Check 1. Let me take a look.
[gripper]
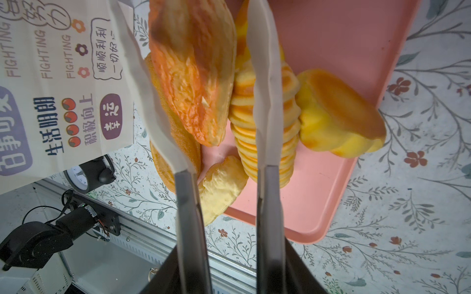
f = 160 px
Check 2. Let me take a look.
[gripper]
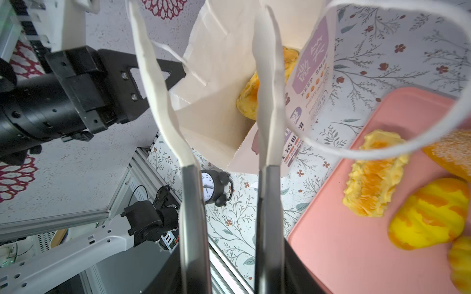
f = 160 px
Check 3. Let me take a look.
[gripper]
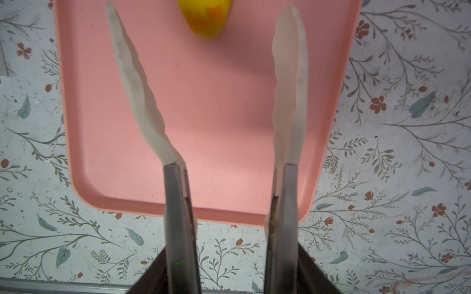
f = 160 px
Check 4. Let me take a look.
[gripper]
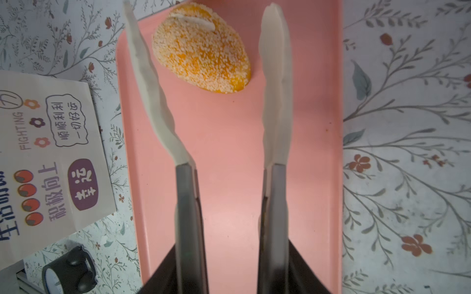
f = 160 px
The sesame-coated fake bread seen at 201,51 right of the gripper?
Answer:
No.
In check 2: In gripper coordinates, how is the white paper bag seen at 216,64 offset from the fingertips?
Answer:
Getting the fingertips onto the white paper bag seen at 216,64 requires moving 0.021m to the left, 0.076m up and 0.194m forward.
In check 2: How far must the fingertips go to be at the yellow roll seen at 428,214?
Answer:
The gap from the gripper tips to the yellow roll seen at 428,214 is around 0.329m.
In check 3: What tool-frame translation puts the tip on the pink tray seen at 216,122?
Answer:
The end effector reaches the pink tray seen at 216,122 with its fingertips after moving 0.016m to the left, 0.026m up and 0.107m forward.
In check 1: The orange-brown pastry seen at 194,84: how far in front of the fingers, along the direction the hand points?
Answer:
Measured along the approach axis, the fingertips are short of the orange-brown pastry seen at 194,84 by 0.066m.
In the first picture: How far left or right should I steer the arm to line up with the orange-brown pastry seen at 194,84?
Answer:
Taken left-right from the claw, the orange-brown pastry seen at 194,84 is located 0.028m to the left.
